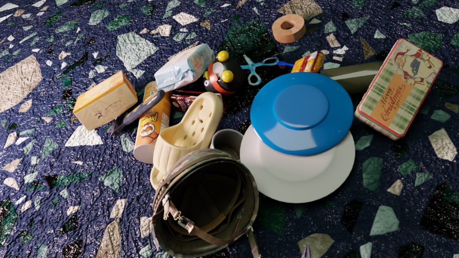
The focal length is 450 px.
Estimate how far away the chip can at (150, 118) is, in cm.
113.3
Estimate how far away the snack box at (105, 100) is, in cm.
118.9
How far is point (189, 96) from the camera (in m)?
1.135
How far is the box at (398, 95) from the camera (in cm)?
96.3
